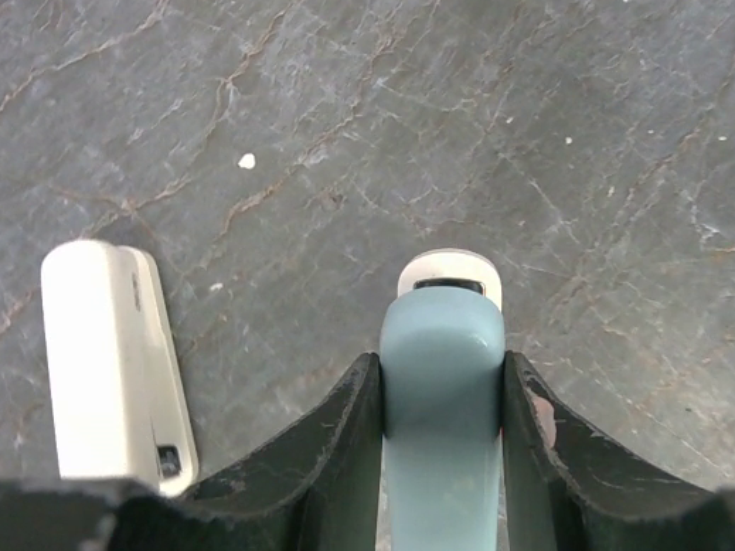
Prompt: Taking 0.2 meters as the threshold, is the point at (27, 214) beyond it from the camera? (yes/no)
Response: Yes

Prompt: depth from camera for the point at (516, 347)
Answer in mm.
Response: 247 millimeters

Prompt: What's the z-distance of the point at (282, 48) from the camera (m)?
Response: 0.271 meters

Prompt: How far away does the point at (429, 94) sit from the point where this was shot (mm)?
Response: 258 millimeters

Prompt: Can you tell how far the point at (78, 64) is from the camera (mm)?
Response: 288 millimeters

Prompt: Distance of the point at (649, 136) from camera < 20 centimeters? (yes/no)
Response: No

